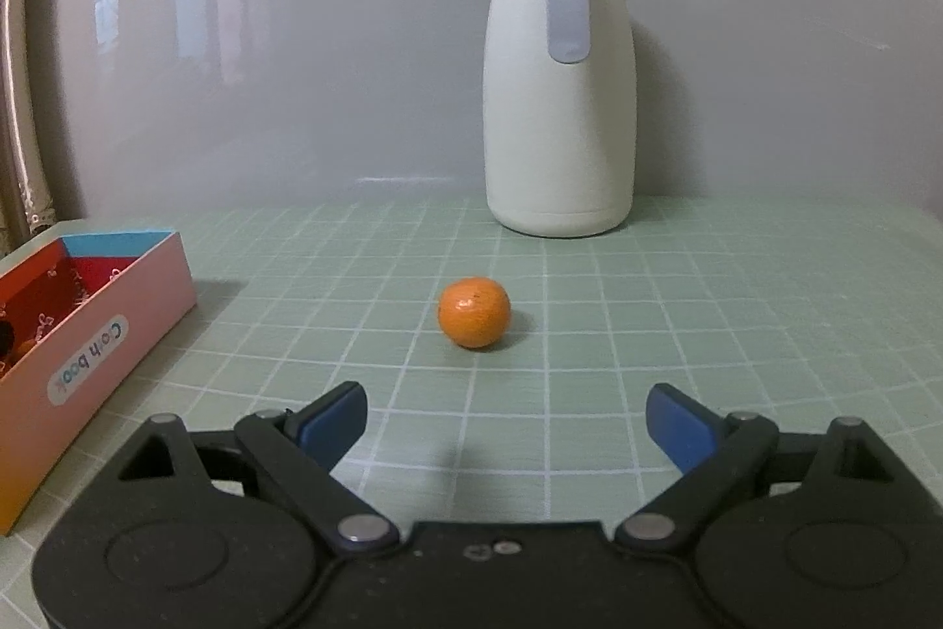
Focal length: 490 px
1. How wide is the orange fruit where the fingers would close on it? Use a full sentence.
The span of the orange fruit from edge to edge is 3.8 centimetres.
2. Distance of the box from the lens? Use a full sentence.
The box is at a depth of 19.8 centimetres.
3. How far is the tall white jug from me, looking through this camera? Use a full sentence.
The z-distance from the camera to the tall white jug is 32.6 centimetres.
